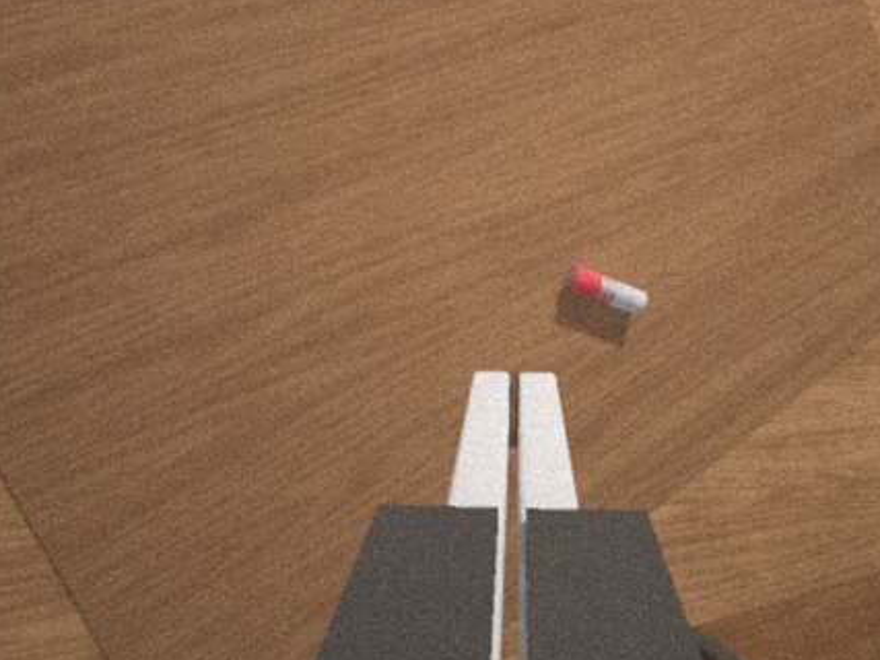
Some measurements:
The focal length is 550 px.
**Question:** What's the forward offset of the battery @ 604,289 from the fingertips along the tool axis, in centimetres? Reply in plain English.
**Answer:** The forward offset of the battery @ 604,289 from the gripper's fingertips along the tool axis is 14.6 centimetres.

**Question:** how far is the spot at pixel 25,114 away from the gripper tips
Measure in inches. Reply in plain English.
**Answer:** Straight-line range from the fingertips to the spot at pixel 25,114: 9.0 inches.

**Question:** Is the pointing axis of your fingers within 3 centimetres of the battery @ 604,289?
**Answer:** no

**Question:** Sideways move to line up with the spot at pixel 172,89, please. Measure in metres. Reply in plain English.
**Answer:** In the left-right direction, the spot at pixel 172,89 is displaced from the claw by 0.152 metres left.

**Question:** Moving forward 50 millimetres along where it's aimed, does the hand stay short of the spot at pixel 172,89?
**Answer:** yes

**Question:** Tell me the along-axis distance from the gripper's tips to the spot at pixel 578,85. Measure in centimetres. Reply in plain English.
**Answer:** In the gripper's forward direction, the gap from the tips to the spot at pixel 578,85 measures 18.6 centimetres.

